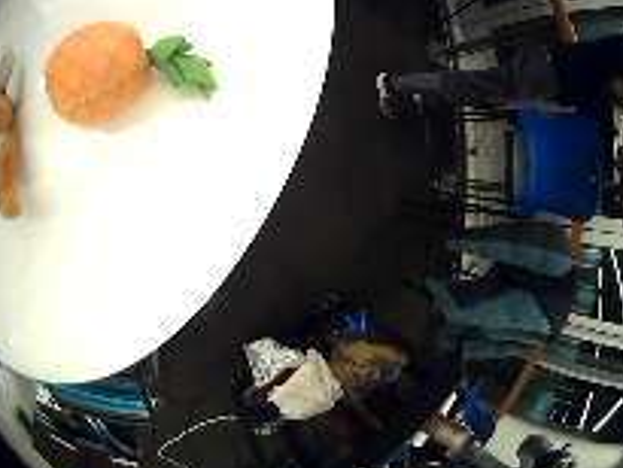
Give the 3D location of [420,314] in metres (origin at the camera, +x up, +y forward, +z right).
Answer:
(-0.761, 1.900, 0.961)

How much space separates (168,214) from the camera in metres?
0.221

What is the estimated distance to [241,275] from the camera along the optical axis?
1.017 meters

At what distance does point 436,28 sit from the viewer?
1.263m

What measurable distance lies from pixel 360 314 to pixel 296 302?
1.108 ft

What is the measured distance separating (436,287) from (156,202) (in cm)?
114.7

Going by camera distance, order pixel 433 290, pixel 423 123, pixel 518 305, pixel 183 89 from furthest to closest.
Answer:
pixel 423 123, pixel 433 290, pixel 518 305, pixel 183 89

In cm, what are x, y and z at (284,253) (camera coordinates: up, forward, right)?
(-9.6, 109.7, -13.1)

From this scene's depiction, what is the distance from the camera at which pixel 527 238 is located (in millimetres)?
713

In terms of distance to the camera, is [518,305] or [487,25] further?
[487,25]

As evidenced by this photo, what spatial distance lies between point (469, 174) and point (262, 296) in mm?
1967

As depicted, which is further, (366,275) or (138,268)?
(366,275)

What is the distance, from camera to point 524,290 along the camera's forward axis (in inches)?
28.90

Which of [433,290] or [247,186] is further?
[433,290]

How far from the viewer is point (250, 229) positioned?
26.7cm

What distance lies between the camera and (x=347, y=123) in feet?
3.580

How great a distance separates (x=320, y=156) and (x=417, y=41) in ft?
4.294

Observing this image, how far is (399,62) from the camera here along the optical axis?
116.3cm

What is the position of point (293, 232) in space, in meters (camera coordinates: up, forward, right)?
(0.005, 1.093, -0.088)

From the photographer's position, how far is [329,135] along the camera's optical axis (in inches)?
41.70

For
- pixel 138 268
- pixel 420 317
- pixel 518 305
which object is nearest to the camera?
pixel 138 268

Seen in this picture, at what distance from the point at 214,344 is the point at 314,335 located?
0.492 metres

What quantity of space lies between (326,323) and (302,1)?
126.2 cm
